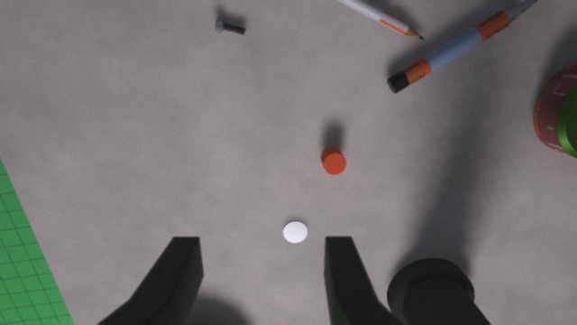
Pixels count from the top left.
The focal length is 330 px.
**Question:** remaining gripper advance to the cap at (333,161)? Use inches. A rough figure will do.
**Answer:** 7in

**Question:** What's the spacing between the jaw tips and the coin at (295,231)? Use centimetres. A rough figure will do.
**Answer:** 23cm

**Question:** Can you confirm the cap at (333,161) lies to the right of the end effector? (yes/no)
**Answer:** yes

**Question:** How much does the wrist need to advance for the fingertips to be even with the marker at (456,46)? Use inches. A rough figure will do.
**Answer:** 8in

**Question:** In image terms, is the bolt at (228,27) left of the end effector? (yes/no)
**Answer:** yes

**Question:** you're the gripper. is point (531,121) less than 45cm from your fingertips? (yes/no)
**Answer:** yes

